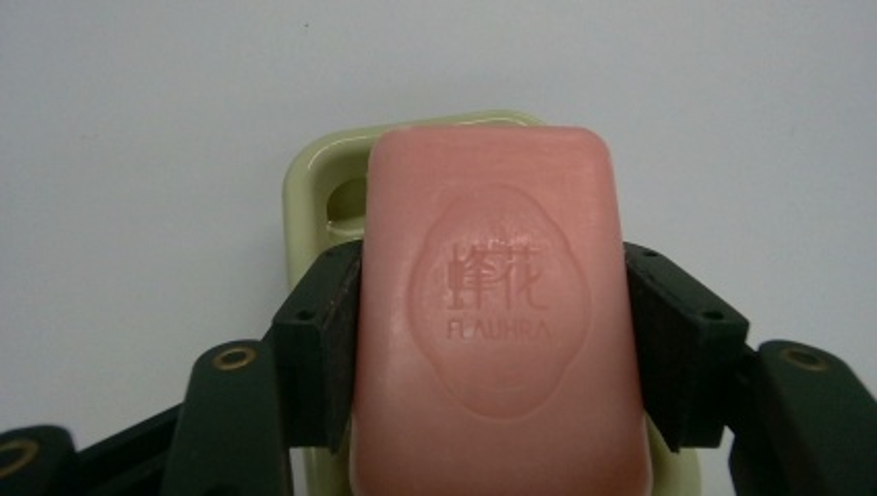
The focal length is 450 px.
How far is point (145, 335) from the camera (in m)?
0.14
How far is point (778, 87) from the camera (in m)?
0.20
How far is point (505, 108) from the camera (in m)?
0.18
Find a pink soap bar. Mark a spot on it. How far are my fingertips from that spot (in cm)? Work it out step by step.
Where the fingertips would meet: at (476, 278), depth ≈ 11.4 cm
Pink soap bar: at (497, 406), depth ≈ 7.4 cm
Forward = object depth - fingertip depth = 7.4 - 11.4 = -4.0 cm
Right of the fingertips ≈ 0.0 cm
Down from the fingertips ≈ 1.9 cm
Distance = sqrt(forward^2 + right^2 + down^2) = sqrt((-4.0)^2 + 0.0^2 + 1.9^2) = 4.4 cm
